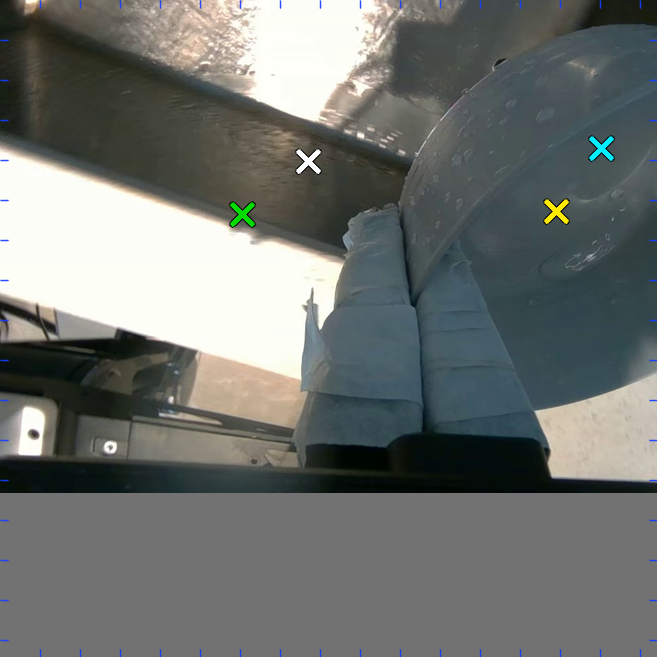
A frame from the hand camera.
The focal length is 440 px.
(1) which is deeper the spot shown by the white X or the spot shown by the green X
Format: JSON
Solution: {"estimate": "spot shown by the white X"}
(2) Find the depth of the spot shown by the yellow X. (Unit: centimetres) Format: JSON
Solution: {"estimate_cm": 15.6}
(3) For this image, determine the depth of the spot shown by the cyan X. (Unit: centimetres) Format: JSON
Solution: {"estimate_cm": 13.7}
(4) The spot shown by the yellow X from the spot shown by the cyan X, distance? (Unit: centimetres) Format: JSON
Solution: {"estimate_cm": 2.7}
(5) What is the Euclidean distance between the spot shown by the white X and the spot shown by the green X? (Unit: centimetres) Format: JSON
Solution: {"estimate_cm": 12.3}
